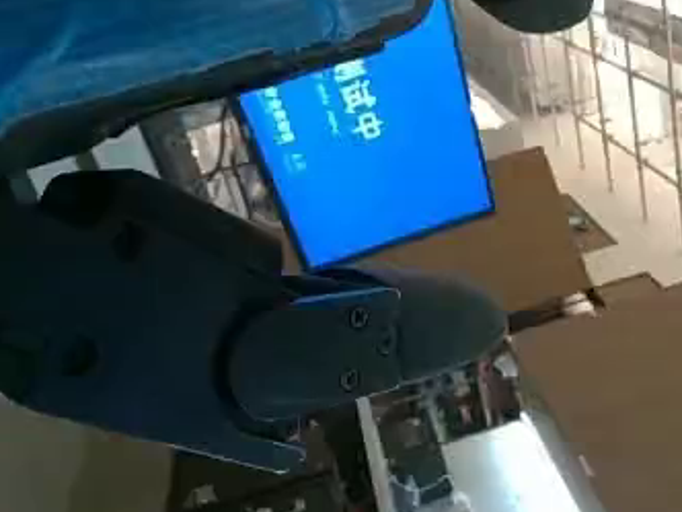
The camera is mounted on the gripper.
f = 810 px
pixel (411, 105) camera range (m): 1.32
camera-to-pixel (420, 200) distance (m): 1.40
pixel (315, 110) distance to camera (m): 1.31
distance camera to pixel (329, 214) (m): 1.40
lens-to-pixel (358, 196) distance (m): 1.39
